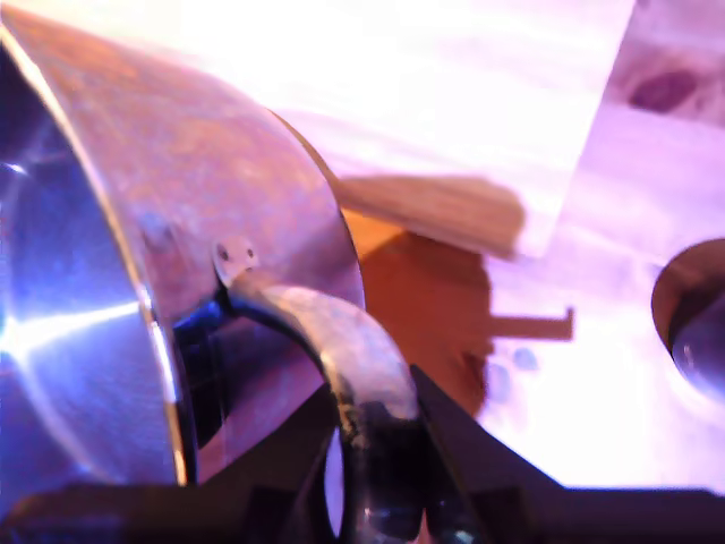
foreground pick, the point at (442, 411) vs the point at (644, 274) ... point at (442, 411)
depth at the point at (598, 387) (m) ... 0.32
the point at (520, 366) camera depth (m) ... 0.34
